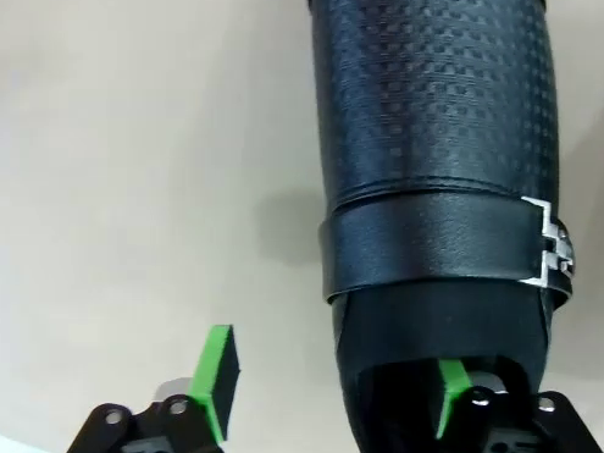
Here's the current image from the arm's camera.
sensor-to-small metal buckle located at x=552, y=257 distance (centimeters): 11
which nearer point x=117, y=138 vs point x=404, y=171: point x=404, y=171
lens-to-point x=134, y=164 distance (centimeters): 21
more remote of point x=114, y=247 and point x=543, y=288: point x=114, y=247
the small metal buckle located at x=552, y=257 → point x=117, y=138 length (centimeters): 19
